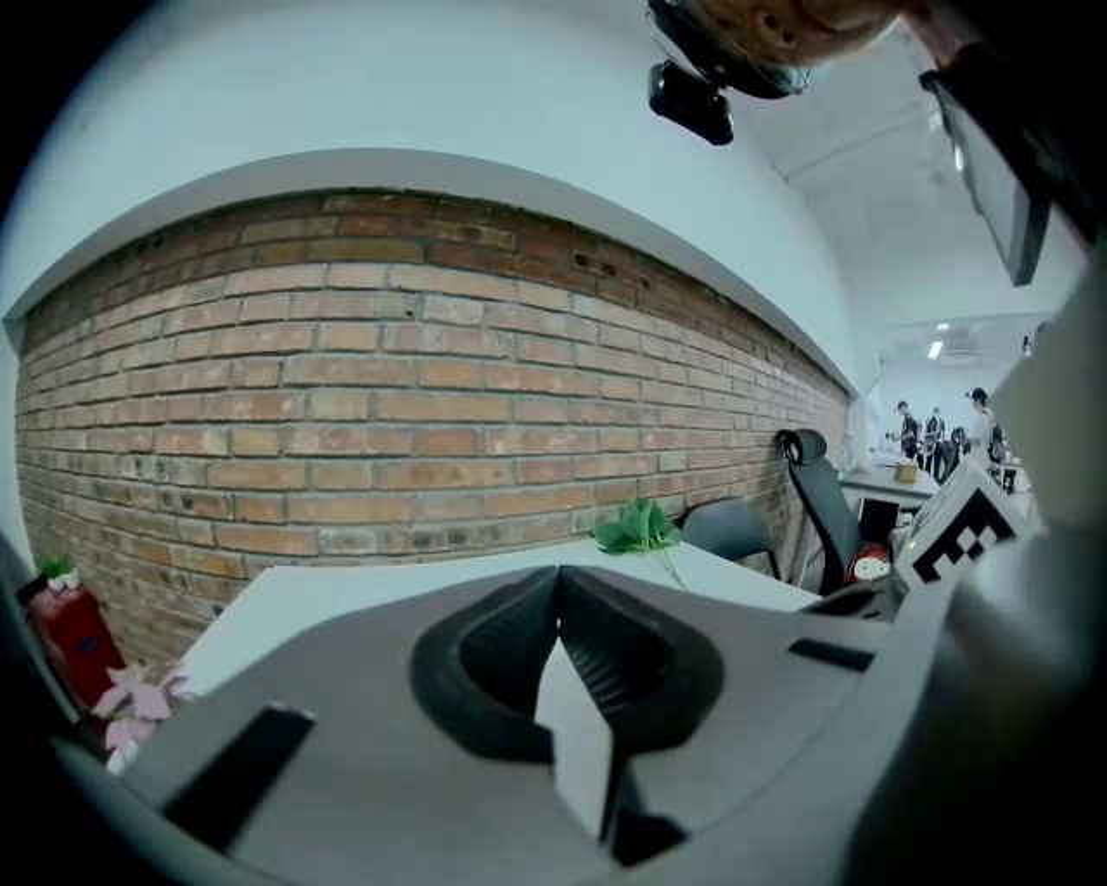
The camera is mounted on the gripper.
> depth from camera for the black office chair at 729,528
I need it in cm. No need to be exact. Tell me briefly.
64 cm, roughly.
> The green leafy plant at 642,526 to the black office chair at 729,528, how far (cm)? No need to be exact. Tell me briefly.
Straight line: 39 cm.
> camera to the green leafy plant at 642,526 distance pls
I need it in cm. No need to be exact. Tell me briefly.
45 cm.
